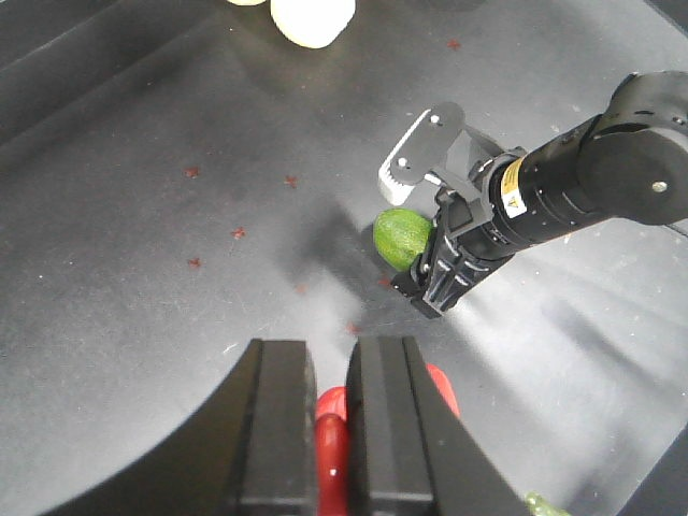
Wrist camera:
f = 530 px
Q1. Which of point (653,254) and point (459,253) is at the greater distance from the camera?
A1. Point (653,254).

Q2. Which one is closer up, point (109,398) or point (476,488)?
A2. Point (476,488).

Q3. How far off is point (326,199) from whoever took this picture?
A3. 51.9 centimetres.

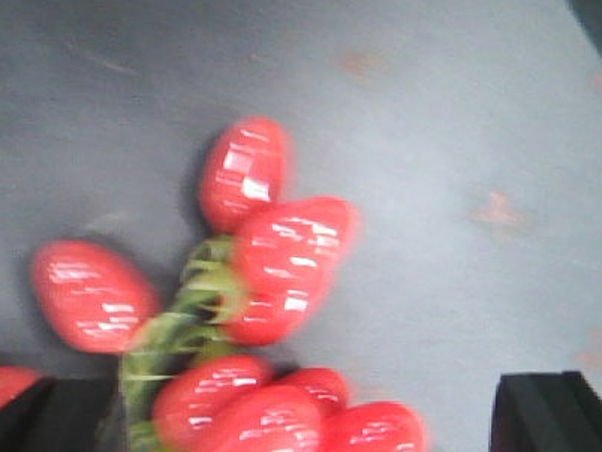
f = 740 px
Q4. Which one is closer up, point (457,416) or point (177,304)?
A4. Point (177,304).

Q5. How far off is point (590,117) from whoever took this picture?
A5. 21.7 centimetres.

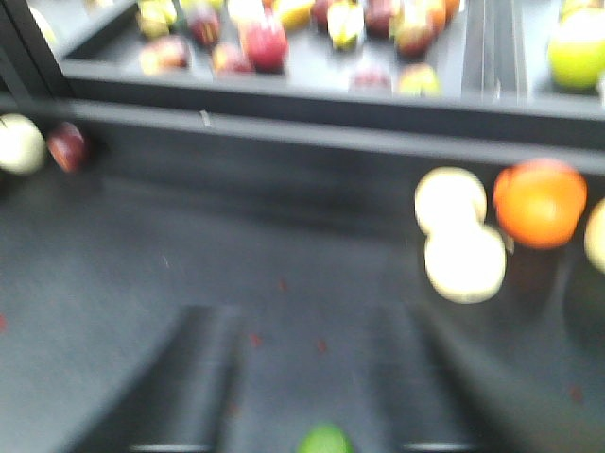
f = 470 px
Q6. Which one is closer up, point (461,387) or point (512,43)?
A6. Point (461,387).

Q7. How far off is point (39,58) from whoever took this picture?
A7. 80.2 centimetres.

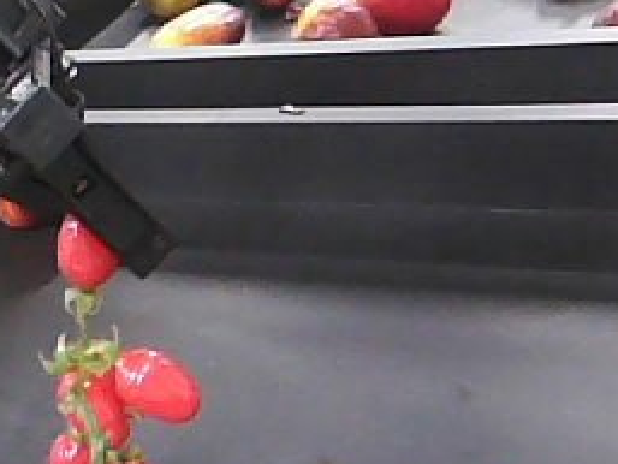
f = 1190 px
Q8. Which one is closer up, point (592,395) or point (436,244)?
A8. Point (592,395).

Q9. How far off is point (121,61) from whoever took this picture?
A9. 104.1 centimetres.

